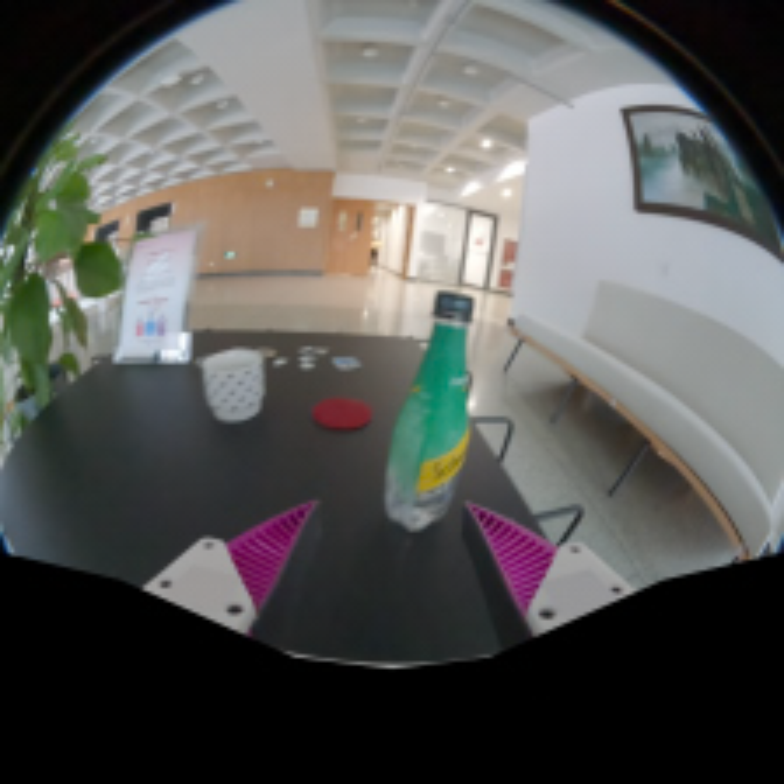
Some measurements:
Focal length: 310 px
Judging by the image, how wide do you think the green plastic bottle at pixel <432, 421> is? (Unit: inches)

2.0 in.

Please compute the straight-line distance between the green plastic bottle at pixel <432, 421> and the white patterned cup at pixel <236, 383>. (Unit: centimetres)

28.2 cm.

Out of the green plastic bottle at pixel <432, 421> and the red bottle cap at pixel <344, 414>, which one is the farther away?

The red bottle cap.

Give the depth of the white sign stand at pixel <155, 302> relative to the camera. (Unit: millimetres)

525 mm.

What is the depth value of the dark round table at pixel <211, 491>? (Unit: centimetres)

27.1 cm.

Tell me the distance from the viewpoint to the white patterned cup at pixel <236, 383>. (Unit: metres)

0.373 m.

